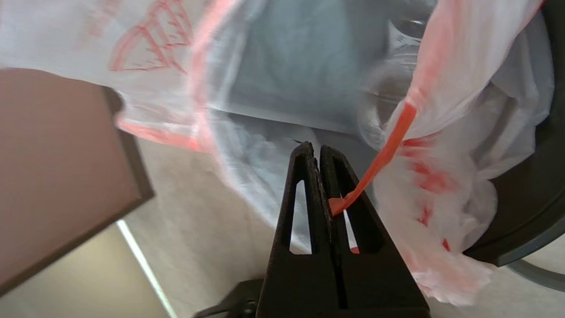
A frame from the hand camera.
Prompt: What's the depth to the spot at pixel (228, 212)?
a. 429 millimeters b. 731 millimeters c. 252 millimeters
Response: b

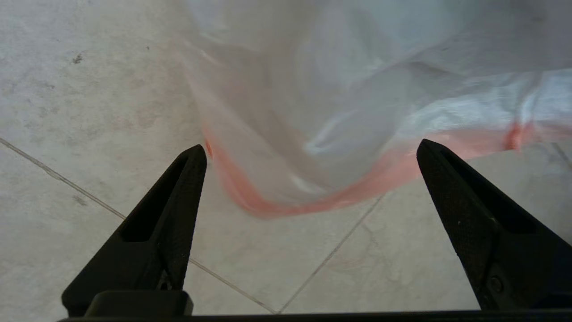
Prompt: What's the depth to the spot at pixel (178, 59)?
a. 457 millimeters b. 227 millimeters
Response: b

